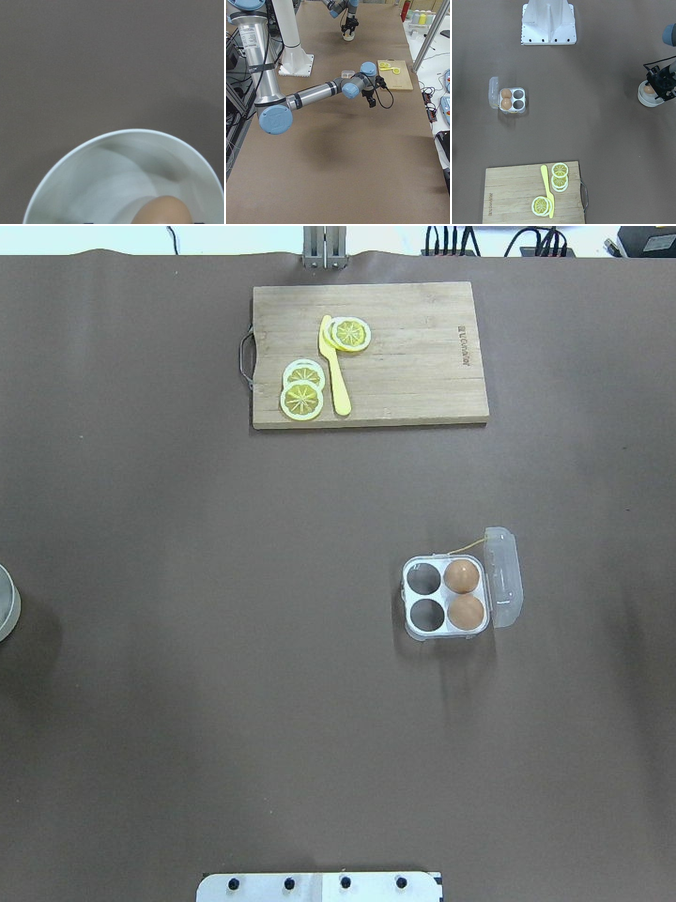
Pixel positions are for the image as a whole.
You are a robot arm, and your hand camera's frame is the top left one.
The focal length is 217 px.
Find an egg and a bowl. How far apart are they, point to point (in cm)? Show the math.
Egg: at (163, 211), depth ~ 14.6 cm
Bowl: at (128, 132), depth ~ 13.9 cm
Offset in the image plane ~ 5.8 cm
Depth offset = 14.6 - 13.9 = 0.7 cm
Straight-line distance = sqrt(offset in the image plane**2 + depth offset**2) = sqrt(5.8**2 + 0.7**2) = 5.8 cm
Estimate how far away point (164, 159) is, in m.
0.16
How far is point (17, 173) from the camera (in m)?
0.15
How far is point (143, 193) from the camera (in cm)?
16.7
